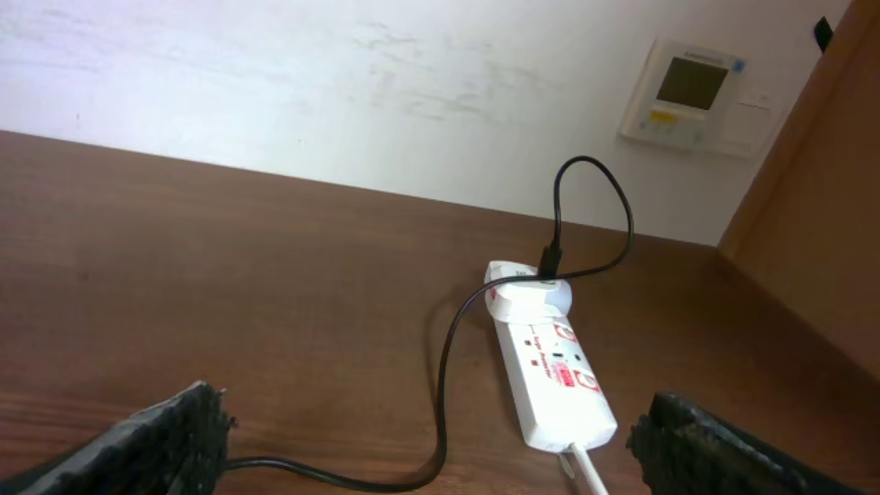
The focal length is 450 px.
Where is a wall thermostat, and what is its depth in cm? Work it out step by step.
Location: (692, 112)
Opposite edges: (691, 149), (715, 50)
Size in pixels = √((715 − 691)² + (149 − 50)²) = 102 px
Real size ≈ 13.0 cm
Distance = focal length × real size / size in pixels = 450 × 13.0 / 102 = 57.4 cm
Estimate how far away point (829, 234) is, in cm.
55.4
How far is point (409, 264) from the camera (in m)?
0.475
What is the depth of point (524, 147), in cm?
61.6
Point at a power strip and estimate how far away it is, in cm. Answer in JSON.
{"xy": [564, 411], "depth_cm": 30.3}
